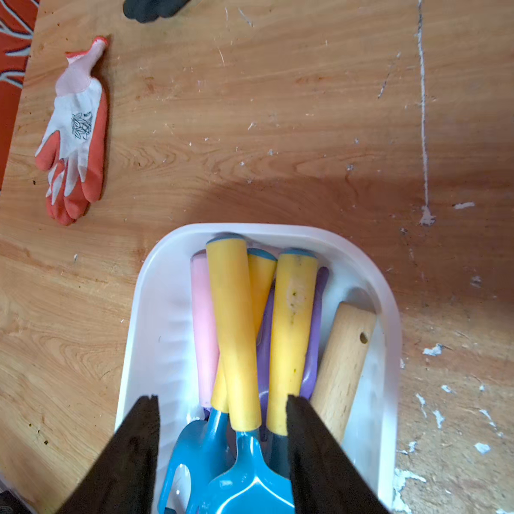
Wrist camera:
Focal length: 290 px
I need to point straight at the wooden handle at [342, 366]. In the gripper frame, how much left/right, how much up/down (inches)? 2.7 inches to the right; 1.9 inches down
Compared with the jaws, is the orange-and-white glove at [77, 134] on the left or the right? left
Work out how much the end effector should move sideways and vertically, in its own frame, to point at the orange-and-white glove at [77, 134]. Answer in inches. 7.3 inches to the left; 2.0 inches up
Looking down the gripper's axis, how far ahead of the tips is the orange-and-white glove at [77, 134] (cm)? 30.9 centimeters
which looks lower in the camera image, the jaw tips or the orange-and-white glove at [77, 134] the jaw tips
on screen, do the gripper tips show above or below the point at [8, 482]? above
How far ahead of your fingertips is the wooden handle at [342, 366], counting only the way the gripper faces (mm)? 65 millimeters
